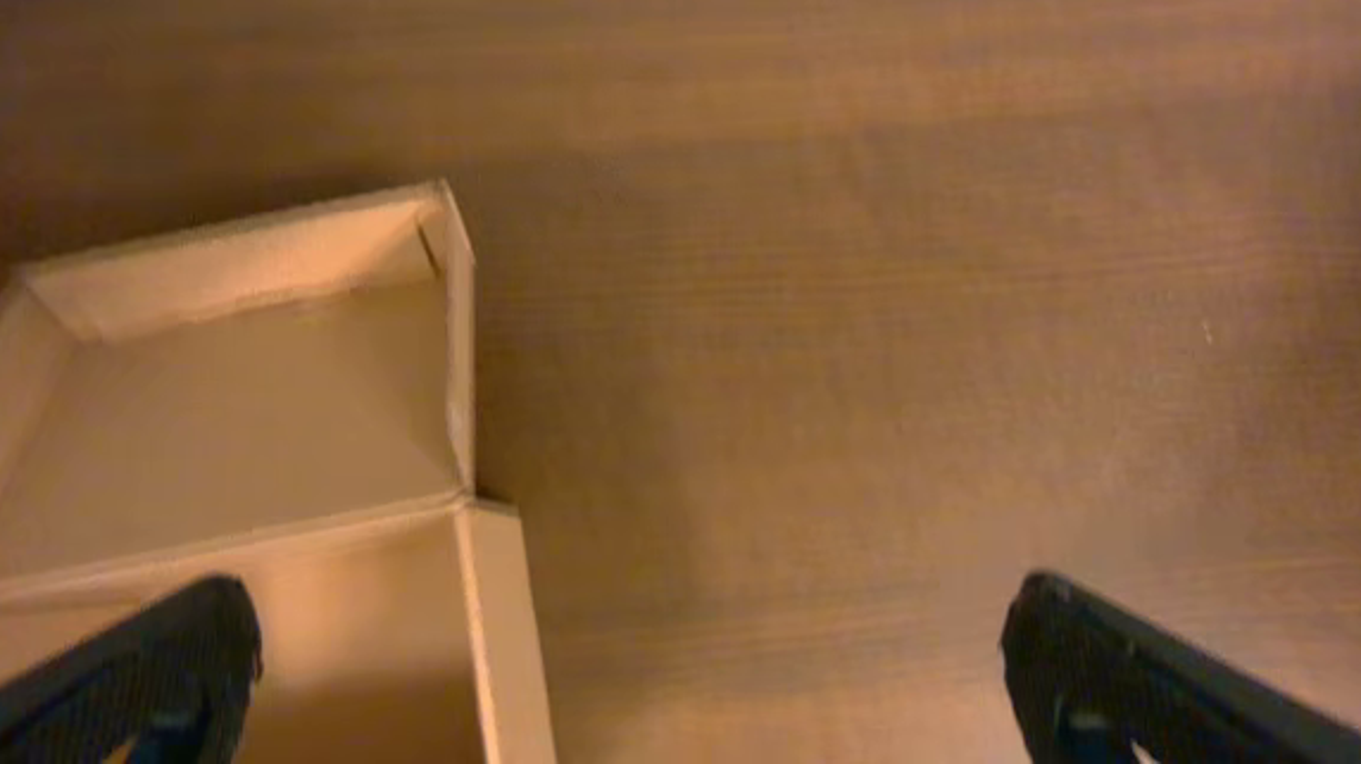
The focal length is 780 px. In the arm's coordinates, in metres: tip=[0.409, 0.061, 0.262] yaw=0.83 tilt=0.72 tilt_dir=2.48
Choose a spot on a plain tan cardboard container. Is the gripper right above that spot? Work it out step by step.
Plain tan cardboard container: pixel (198, 417)
Going straight down, the gripper lands at: (673, 560)
Offset right in the image ≈ -0.201 m
Offset up in the image ≈ 0.056 m
Image right, in the arm's axes = (cos(yaw), sin(yaw)) = (cos(0.83), sin(0.83)) = (0.675, 0.738)
Image up, in the arm's axes = (-sin(yaw), cos(yaw)) = (-0.738, 0.675)
Move = offset right × image right + offset up × image up = -0.201 × (0.675, 0.738) + 0.056 × (-0.738, 0.675) = (-0.177, -0.111) m
Target = tip + move = (0.409, 0.061) + (-0.177, -0.111) = (0.232, -0.050) m
Distance to move = √((-0.177)² + (-0.111)²) = 0.209 m
Lined up (within 0.02 m)? 0.209 ≥ 0.02, so no
